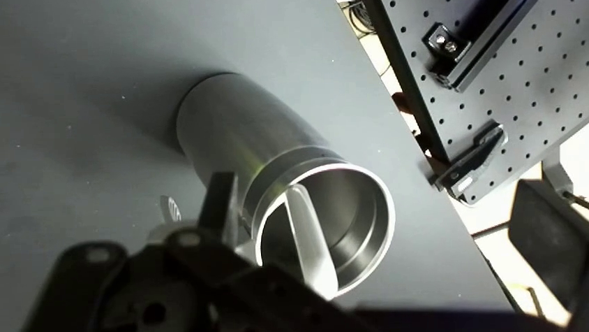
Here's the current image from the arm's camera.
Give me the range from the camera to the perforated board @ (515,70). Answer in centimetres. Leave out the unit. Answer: 59.2
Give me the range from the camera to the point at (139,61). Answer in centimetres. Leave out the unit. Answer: 43.6
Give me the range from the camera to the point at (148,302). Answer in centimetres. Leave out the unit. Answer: 11.4
